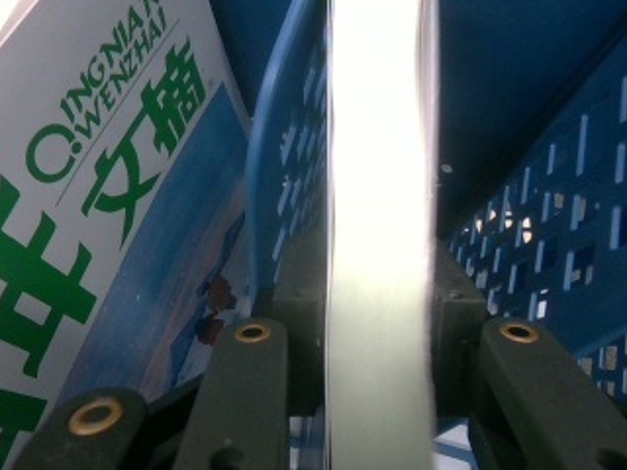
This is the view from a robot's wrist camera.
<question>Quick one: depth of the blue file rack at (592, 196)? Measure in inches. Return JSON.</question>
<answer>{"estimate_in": 4.5}</answer>
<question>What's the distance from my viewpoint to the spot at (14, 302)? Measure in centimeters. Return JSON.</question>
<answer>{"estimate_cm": 11.0}</answer>
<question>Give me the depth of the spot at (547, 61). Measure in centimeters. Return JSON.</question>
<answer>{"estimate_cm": 13.7}</answer>
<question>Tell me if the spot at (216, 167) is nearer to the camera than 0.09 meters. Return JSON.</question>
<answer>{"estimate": false}</answer>
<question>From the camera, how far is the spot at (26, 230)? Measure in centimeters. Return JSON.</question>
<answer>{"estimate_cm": 10.7}</answer>
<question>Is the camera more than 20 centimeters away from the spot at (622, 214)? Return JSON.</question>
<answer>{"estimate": false}</answer>
